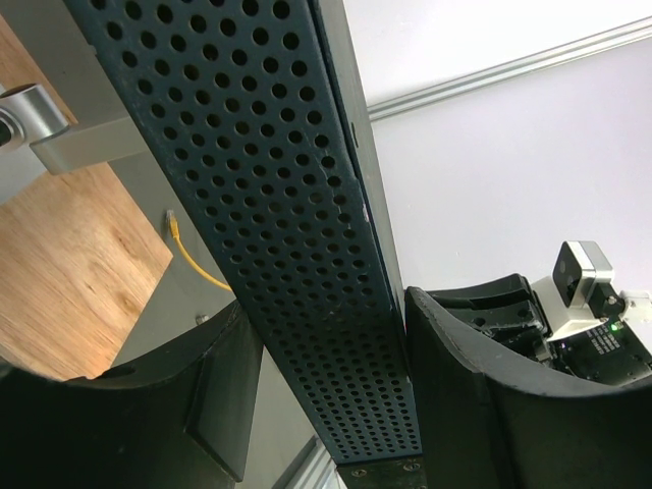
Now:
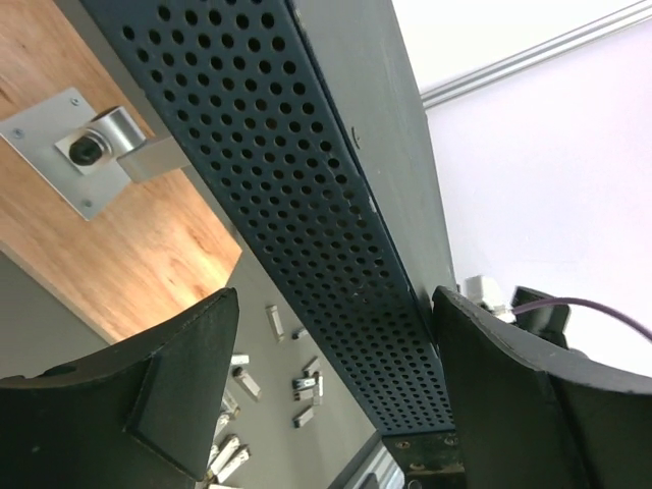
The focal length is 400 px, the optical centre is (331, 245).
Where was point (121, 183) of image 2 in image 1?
[34, 173]
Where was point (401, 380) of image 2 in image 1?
[367, 406]
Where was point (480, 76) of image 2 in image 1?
[419, 97]
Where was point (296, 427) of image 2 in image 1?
hidden
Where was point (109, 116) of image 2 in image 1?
[22, 94]
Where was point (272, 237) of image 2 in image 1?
[242, 245]
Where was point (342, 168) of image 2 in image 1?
[337, 169]
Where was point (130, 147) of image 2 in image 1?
[48, 132]
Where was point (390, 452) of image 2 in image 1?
[343, 480]
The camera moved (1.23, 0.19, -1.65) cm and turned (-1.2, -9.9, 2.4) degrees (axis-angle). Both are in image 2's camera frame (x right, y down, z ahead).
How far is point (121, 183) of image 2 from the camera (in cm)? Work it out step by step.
In image 1: (34, 173)
Lens distortion: small
Without the rotation = (34, 173) rotated by (1.2, 9.9, -2.4) degrees = (127, 182)
Parallax in x = 127 - 121 = 6 px, too small to triangulate
Estimated depth ≈ 40.7 cm
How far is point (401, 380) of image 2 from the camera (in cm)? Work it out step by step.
In image 1: (367, 406)
Lens distortion: small
Without the rotation = (367, 406) rotated by (1.2, 9.9, -2.4) degrees = (445, 398)
Parallax in x = 445 - 401 = 44 px
Pixels from centre = 445 - 331 = 114 px
Depth = (focal length × move right - pixels from centre × move ahead) / parallax = (400 × 1.23 - 114 × (-1.65)) / 44 = (492 - (-188.1)) / 44 = 680.1 / 44 = 15.5 cm
